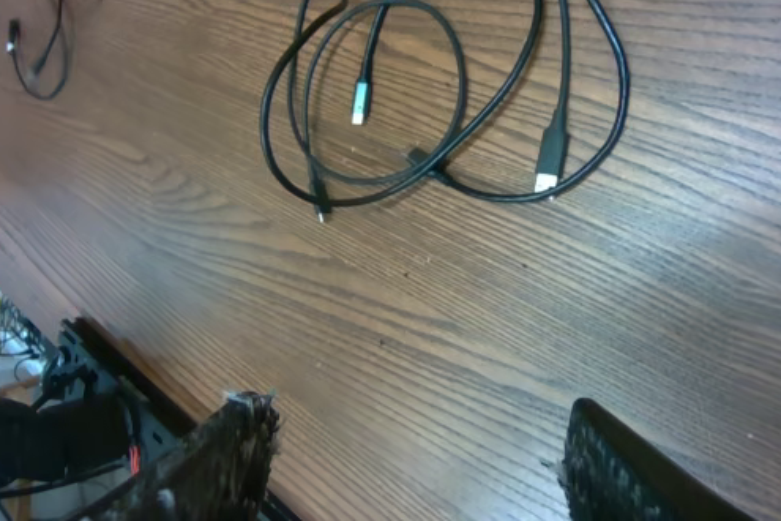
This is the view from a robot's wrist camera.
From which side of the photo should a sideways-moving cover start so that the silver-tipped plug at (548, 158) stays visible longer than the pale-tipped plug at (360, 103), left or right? left
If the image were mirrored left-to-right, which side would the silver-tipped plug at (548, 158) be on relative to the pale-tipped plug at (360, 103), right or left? left
